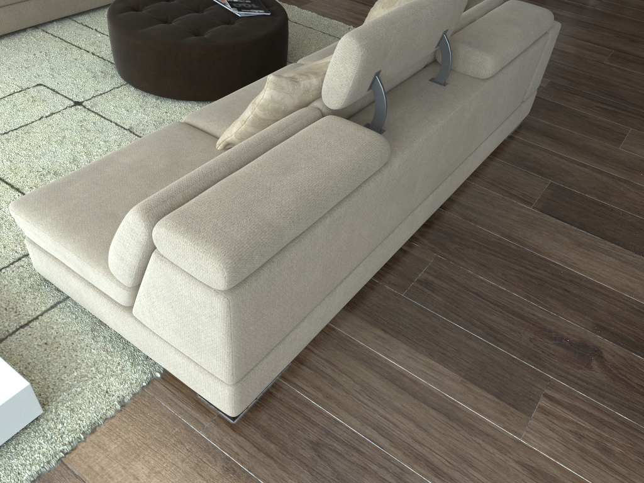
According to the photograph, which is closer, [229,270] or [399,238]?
[229,270]

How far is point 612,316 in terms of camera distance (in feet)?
7.18

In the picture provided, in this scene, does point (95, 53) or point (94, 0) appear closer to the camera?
point (95, 53)

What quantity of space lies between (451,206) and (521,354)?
0.85 m

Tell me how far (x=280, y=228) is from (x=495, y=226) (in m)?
1.47

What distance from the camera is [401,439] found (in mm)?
1726

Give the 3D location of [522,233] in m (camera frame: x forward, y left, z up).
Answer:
(2.53, -0.91, 0.04)

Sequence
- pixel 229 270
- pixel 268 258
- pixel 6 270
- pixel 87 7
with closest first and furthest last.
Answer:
1. pixel 229 270
2. pixel 268 258
3. pixel 6 270
4. pixel 87 7

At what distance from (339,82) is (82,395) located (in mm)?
1264

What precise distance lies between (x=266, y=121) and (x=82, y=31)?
2.49 metres

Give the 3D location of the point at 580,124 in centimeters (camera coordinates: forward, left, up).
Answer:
(335, -155, 70)

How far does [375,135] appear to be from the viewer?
172cm

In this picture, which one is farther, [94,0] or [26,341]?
[94,0]

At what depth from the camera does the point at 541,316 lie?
85.0 inches

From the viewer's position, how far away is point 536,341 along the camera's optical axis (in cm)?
206

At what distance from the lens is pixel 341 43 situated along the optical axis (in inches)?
66.2

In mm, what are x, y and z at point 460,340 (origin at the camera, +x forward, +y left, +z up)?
(2037, -504, -362)

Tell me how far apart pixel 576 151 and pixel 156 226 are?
101 inches

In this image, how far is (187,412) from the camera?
1.74m

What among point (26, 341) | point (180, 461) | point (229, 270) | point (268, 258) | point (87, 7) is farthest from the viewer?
point (87, 7)

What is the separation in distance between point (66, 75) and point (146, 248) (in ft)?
7.62

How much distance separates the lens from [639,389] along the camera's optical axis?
6.35ft

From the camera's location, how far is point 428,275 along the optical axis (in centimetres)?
227
